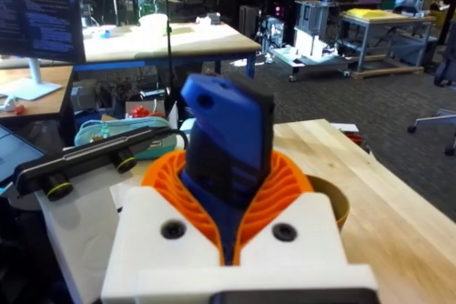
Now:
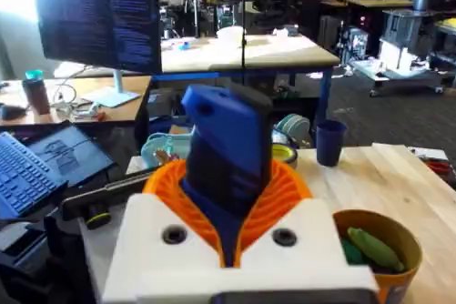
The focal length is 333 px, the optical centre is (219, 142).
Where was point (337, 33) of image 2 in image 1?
[256, 22]
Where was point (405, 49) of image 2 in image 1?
[316, 37]
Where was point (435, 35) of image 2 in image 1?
[341, 24]
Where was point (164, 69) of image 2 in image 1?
[87, 58]
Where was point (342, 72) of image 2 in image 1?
[263, 59]
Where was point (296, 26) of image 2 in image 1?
[218, 15]
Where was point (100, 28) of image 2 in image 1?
[9, 13]
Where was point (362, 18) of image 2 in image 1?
[277, 8]
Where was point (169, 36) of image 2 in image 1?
[87, 24]
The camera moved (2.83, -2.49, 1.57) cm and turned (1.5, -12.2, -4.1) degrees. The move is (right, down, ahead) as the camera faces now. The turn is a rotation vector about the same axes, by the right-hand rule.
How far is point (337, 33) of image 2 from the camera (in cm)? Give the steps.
Same point in image 1: (256, 22)
Lens distortion: small
With the camera's turn undone = (256, 22) rotated by (-1.5, 12.2, 4.1) degrees = (339, 32)
Disparity in x = 339 - 337 = 2 px, too small to triangulate
Depth by eye ≈ 482.0 cm
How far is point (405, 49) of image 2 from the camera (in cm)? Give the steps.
Same point in image 1: (316, 37)
Lens distortion: small
With the camera's turn undone = (316, 37) rotated by (-1.5, 12.2, 4.1) degrees = (406, 48)
Disparity in x = 406 - 405 = 1 px, too small to triangulate
Depth by eye ≈ 395.5 cm
